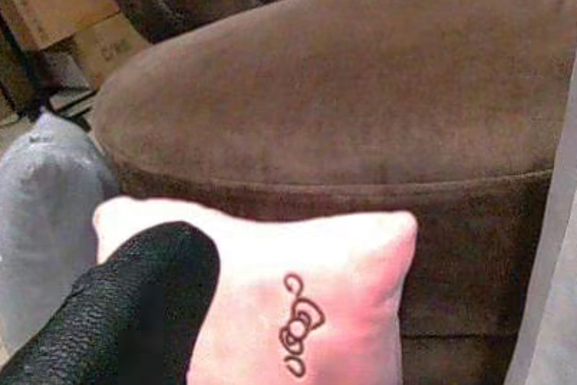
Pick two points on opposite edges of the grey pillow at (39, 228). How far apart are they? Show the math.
Real size: about 23.6 cm
Edges: (3, 341), (74, 125)
Apparent size = sqrt((74 - 3)^2 + (341 - 125)^2) = 227 px
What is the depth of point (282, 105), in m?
0.448
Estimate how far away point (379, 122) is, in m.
0.401
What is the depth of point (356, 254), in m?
0.349
